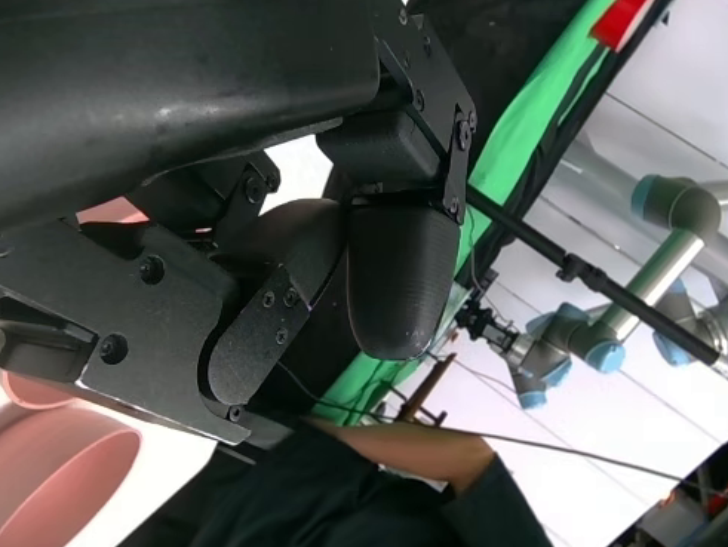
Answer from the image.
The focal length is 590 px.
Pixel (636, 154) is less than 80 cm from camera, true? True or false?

false

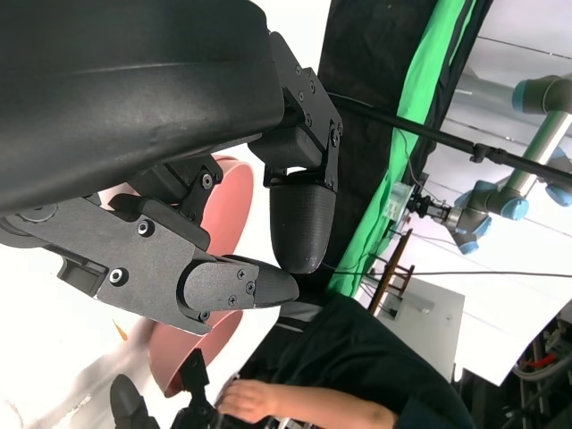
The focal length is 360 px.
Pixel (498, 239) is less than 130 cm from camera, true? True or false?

false

